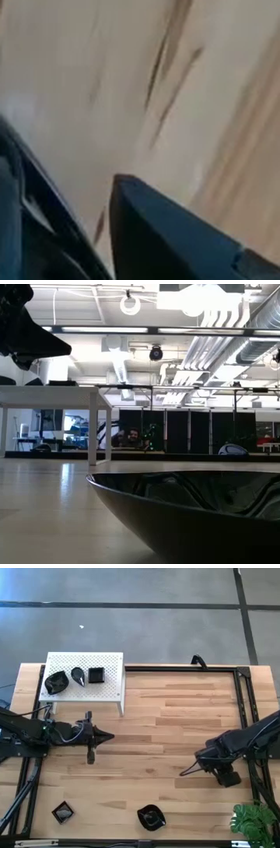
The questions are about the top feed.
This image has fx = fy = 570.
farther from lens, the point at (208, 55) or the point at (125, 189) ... the point at (208, 55)
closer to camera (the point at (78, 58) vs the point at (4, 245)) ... the point at (4, 245)
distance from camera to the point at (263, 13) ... 12.3 centimeters
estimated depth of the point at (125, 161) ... 13.8 centimeters
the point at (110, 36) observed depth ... 12.5 centimeters
